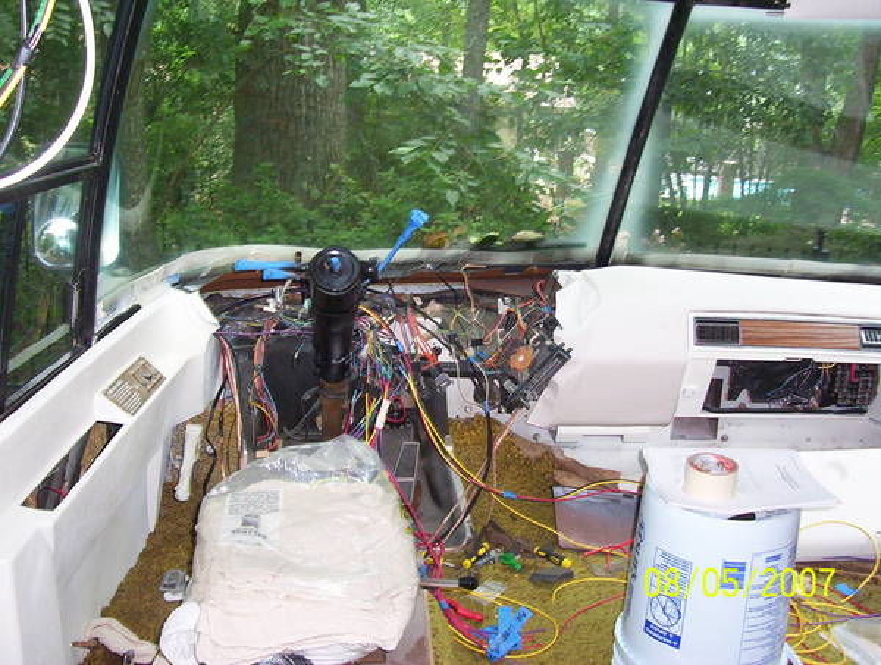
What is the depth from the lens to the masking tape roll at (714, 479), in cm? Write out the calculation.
Edge pixels: (684, 475), (737, 475)
Actual size parallel to the image plane ≈ 8.8 cm
Size in the image = 737 − 684 = 53 px
Focal length ≈ 1100 px
Distance = focal length × actual size / size in the image = 1100 × 8.8 / 53 = 182.6 cm
